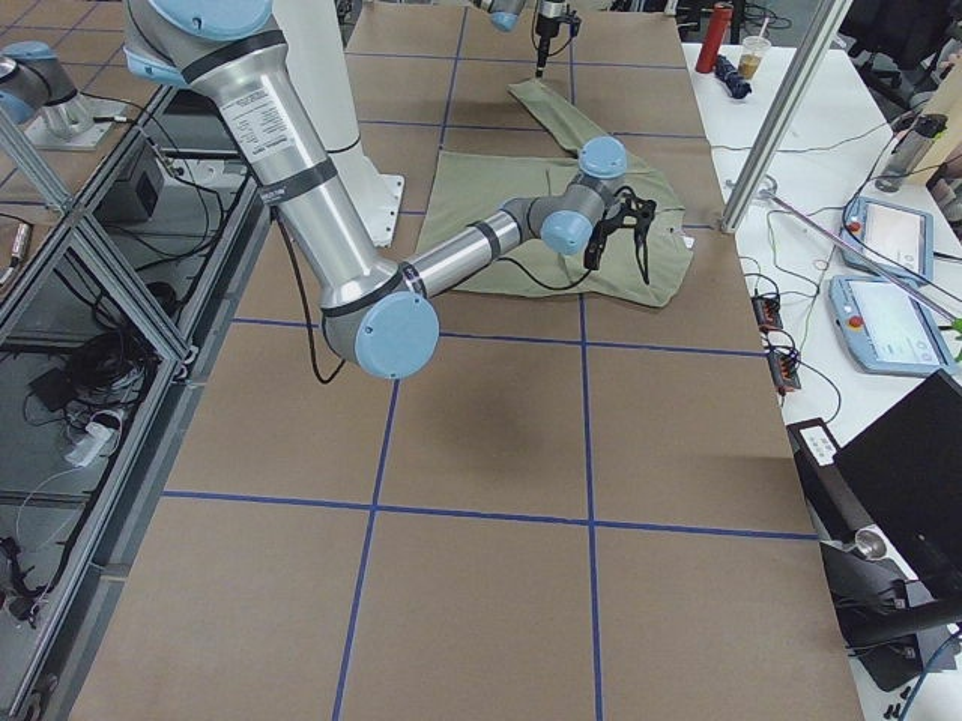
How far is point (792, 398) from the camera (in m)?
1.271
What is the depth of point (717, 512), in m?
1.013
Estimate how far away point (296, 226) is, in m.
0.654
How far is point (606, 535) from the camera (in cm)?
99.0
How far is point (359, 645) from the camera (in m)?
0.890
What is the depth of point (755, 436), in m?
1.103
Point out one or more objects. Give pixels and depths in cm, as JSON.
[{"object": "aluminium frame post", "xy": [825, 23], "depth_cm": 102.1}, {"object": "black laptop", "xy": [895, 485], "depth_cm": 89.7}, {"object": "iced coffee cup", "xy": [750, 54], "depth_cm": 203.7}, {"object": "red cylindrical bottle", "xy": [716, 33], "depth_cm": 196.4}, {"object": "folded dark blue umbrella", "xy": [726, 71], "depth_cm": 202.3}, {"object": "long reacher grabber tool", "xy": [770, 187], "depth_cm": 168.8}]
